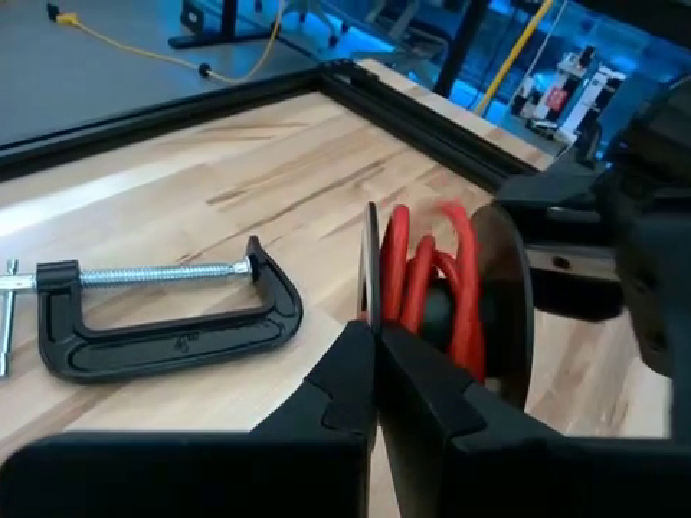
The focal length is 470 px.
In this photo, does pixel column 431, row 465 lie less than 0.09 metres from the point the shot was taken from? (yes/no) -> Yes
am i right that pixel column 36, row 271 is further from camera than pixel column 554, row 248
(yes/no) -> Yes
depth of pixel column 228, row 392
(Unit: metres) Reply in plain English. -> 0.262 metres, roughly.
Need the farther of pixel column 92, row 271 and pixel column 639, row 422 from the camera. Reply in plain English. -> I think pixel column 639, row 422.
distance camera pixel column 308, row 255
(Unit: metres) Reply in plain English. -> It's roughly 0.364 metres from the lens.
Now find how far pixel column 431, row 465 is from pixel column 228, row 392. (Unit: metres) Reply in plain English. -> Roughly 0.219 metres.
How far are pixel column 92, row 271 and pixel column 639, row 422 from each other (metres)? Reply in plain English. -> 0.381 metres
